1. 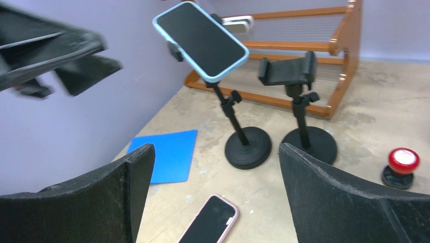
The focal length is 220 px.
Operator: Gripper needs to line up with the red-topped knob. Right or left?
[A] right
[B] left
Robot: A
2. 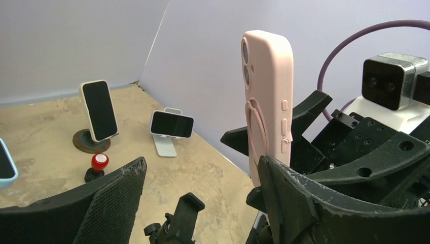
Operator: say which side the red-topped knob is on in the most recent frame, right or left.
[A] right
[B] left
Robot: B
